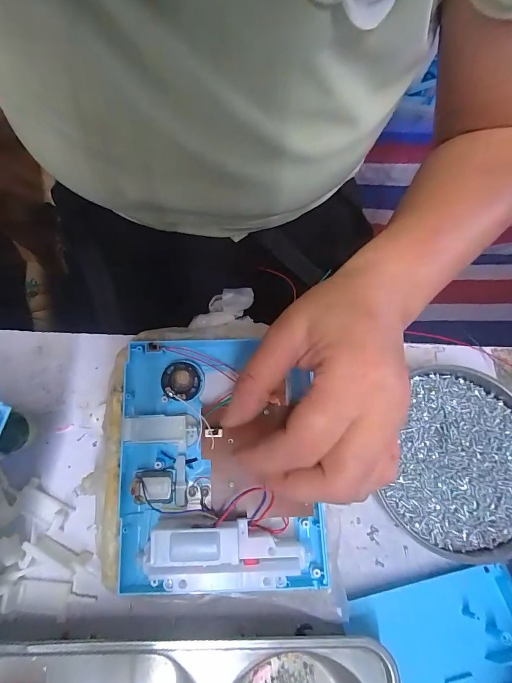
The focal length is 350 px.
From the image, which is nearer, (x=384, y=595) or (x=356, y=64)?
(x=356, y=64)

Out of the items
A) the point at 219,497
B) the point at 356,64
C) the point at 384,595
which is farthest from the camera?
the point at 384,595

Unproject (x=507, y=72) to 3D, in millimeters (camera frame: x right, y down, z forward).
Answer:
(154, -167, 245)

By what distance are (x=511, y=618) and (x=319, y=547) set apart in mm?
153

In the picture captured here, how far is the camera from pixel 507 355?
329 millimetres

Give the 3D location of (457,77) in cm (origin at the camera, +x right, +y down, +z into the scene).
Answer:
(13.3, -17.7, 26.1)

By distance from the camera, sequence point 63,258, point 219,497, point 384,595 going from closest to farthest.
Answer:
point 219,497 < point 384,595 < point 63,258

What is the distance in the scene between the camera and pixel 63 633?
213mm

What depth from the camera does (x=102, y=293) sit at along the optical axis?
367mm

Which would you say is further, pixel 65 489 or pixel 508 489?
pixel 508 489

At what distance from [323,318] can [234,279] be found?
221 millimetres

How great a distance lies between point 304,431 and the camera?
0.149 metres

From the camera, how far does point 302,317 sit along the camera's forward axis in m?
0.183

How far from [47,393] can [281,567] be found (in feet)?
0.717

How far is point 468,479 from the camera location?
0.913ft

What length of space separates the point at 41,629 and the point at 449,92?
0.475 meters

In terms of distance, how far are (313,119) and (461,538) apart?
0.300m

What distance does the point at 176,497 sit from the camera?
0.217 metres

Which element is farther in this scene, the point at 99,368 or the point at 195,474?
the point at 99,368

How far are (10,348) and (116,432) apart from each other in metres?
0.136

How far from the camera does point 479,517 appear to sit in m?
0.269

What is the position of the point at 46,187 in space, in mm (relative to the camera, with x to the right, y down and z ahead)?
(-337, -240, 530)

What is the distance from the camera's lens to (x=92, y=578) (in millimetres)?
227
